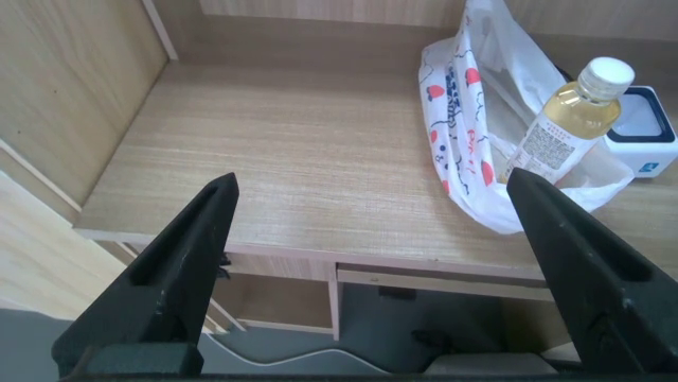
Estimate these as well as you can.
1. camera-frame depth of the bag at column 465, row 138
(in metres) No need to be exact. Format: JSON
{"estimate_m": 0.41}
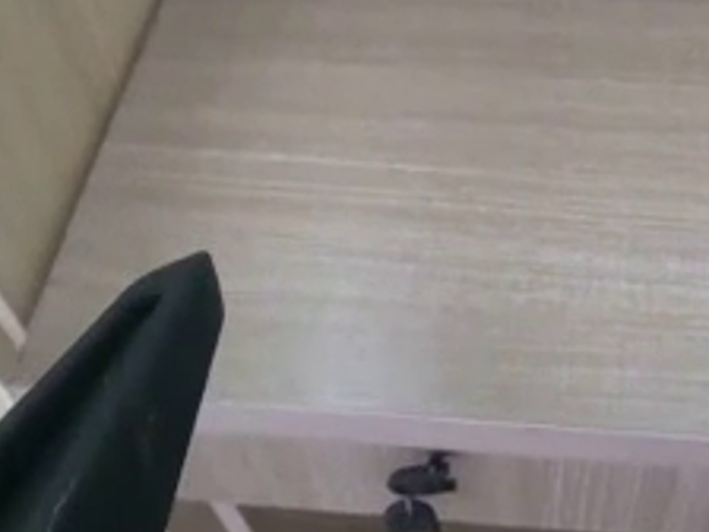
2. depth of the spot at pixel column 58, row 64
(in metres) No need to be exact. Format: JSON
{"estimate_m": 0.49}
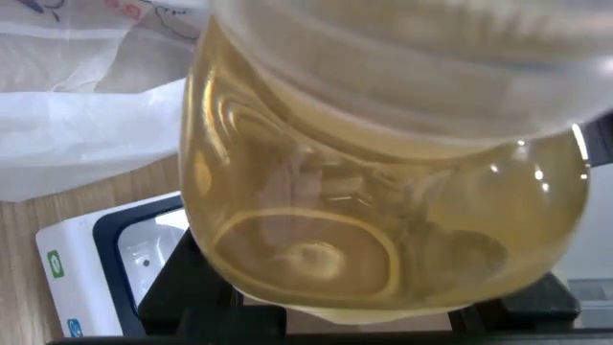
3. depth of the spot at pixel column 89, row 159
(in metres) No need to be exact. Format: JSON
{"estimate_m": 0.19}
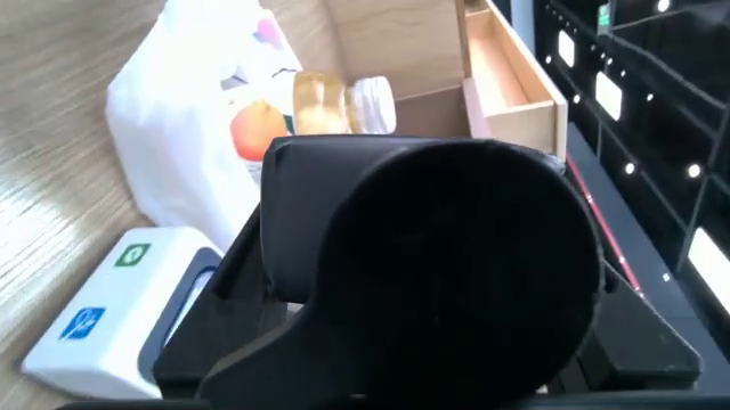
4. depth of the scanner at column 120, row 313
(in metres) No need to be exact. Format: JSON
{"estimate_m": 0.19}
